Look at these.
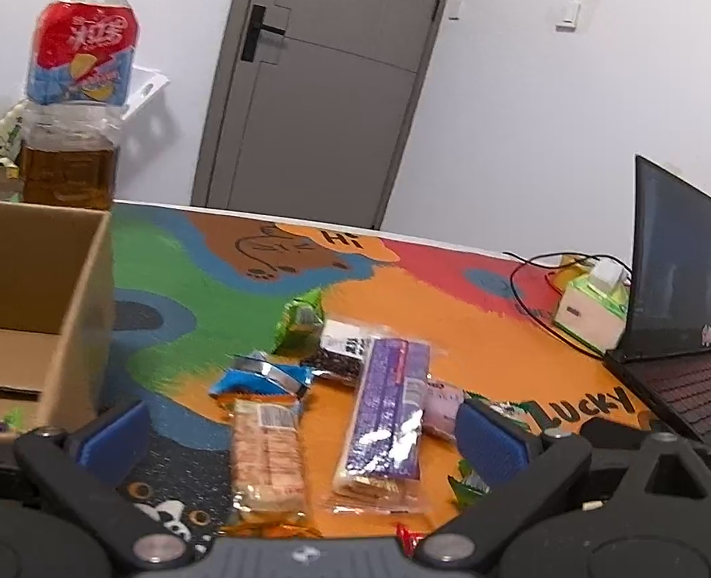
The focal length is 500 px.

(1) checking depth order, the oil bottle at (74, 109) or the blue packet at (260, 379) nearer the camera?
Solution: blue packet
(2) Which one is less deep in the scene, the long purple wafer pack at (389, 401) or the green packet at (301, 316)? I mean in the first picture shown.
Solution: long purple wafer pack
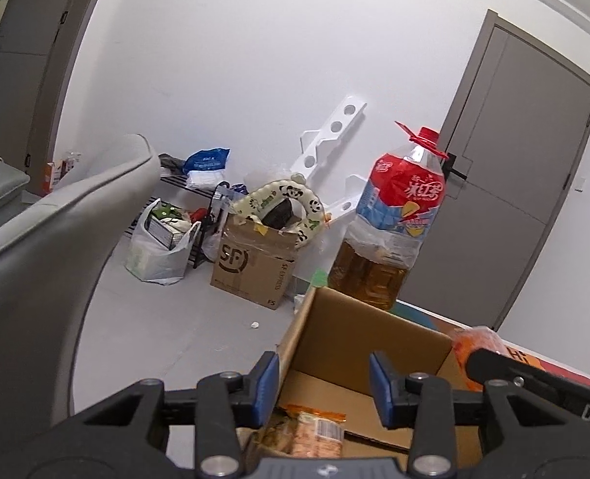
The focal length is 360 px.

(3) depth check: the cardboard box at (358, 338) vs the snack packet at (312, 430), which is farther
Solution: cardboard box
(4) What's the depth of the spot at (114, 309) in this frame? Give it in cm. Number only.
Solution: 144.7
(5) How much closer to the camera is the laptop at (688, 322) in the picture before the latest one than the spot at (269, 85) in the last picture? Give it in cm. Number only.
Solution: 131.2
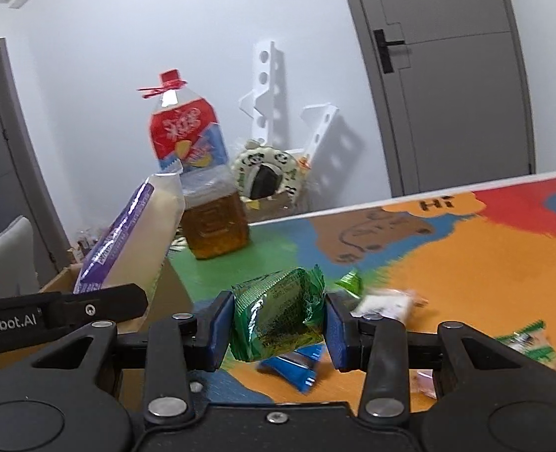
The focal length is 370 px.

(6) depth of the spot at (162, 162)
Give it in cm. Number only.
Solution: 52.2
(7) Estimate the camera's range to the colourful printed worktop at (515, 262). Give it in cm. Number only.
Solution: 33.7
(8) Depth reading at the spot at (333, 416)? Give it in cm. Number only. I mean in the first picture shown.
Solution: 32.7
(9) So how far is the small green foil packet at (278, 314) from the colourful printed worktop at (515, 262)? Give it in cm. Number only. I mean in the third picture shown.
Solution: 32.9
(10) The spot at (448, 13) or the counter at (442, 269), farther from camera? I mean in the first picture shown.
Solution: spot at (448, 13)
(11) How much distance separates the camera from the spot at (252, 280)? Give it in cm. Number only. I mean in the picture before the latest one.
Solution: 181.9
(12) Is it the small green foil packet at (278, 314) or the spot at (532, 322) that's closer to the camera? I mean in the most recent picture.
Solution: small green foil packet at (278, 314)
